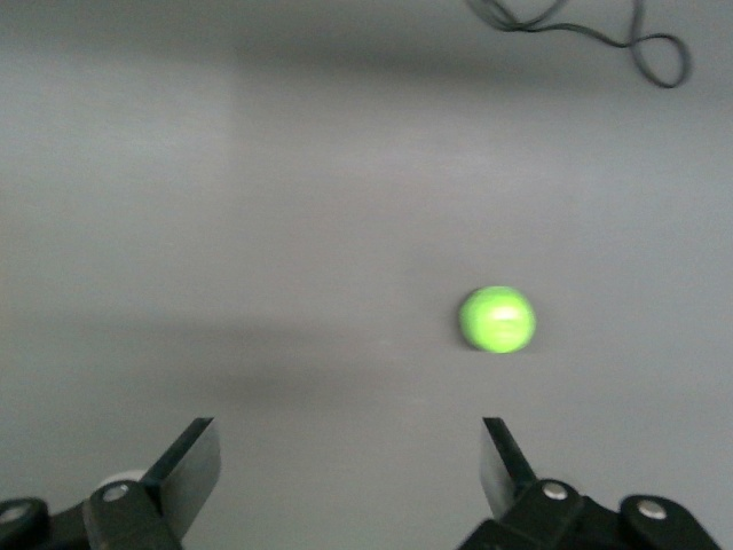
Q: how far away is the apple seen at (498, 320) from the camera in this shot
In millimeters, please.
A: Estimated at 470 mm.
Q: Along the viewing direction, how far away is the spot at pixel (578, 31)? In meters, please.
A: Approximately 0.497 m.
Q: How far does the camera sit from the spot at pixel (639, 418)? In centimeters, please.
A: It's roughly 56.1 cm from the lens.
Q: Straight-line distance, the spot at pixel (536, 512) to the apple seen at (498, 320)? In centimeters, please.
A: It's about 38.6 cm.
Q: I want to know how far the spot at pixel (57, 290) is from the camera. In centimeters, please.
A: 54.1 cm from the camera.
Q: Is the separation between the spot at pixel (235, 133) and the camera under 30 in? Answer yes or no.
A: yes
